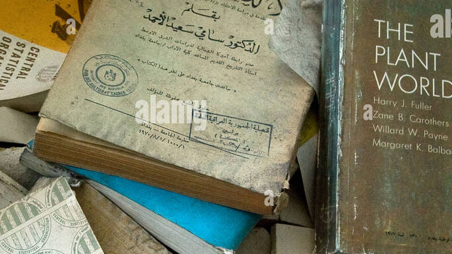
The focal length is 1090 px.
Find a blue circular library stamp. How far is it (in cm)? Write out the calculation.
Pixel: (110, 76)
Edge pixels: (82, 66), (137, 84)
Size in pixels = √((137 - 82)² + (84 - 66)²) = 58 px
Real size ≈ 4.2 cm
Distance = focal length · real size / size in pixels = 1090 · 4.2 / 58 = 78.9 cm
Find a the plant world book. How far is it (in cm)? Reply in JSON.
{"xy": [436, 108], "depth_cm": 77.1}
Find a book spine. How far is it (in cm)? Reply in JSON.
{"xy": [330, 97], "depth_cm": 78.8}
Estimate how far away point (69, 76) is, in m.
0.797
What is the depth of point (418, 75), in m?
0.774
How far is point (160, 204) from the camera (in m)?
0.803
